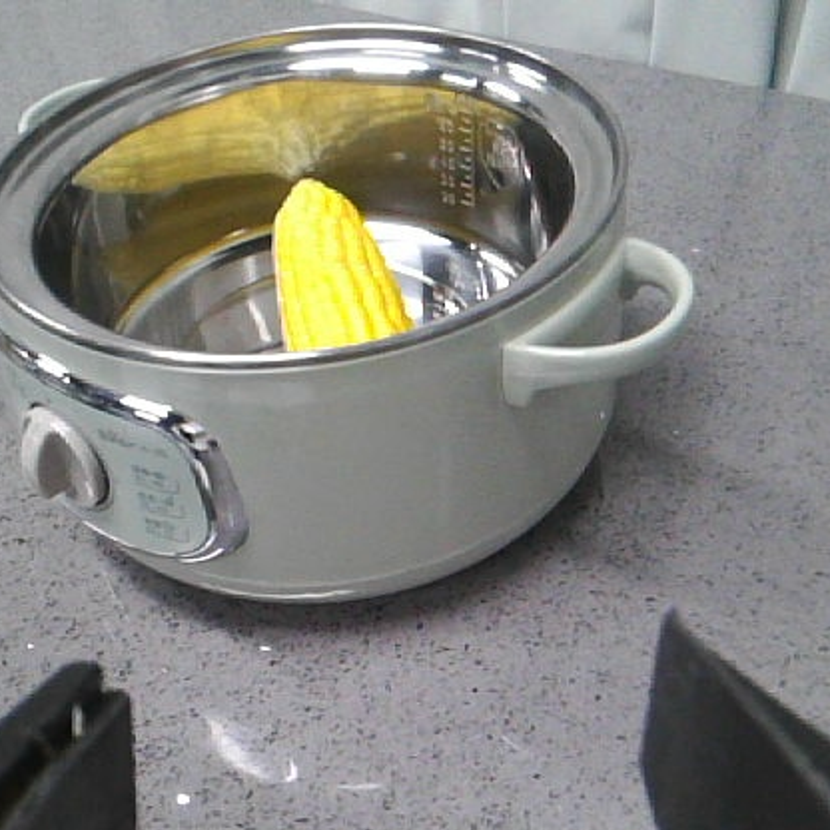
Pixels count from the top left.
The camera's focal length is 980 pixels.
Q: If the image is rotated 180 degrees, which side of the bright yellow corn cob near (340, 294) does the knob end up on: right or left?
A: Right
Q: Does the bright yellow corn cob sit sideways between the knob and the image's right edge?
A: Yes
Q: Suppose a haze effect is added that grows stronger toward the top of the picture; which of the knob or the bright yellow corn cob looks hazier?
A: The bright yellow corn cob
